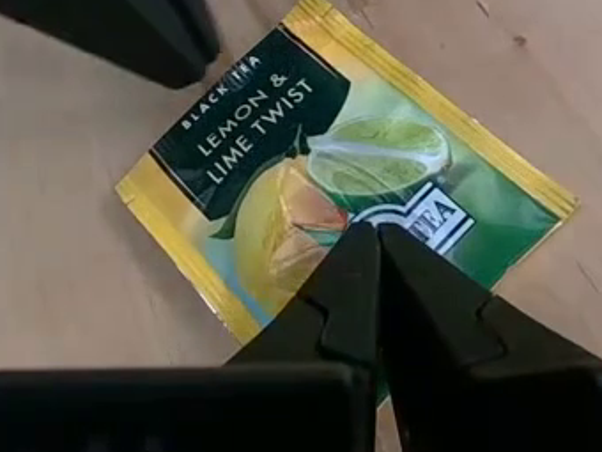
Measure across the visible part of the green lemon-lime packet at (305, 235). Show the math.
Actual size ~ 6.0 cm
Opposite edges: (222, 319), (444, 97)
Size in the image = sqrt((444 - 222)**2 + (319 - 97)**2) = 314 px
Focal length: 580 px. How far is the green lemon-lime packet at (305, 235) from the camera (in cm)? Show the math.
Depth = focal length * actual size / size in the image = 580 * 6.0 / 314 = 11.1 cm
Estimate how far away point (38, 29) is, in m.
0.109
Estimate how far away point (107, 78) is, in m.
0.131
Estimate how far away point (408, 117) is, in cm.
11.4
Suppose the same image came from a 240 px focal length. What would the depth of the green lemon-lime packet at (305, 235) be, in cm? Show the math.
Depth = focal length * actual size / size in the image = 240 * 6.0 / 314 = 4.6 cm
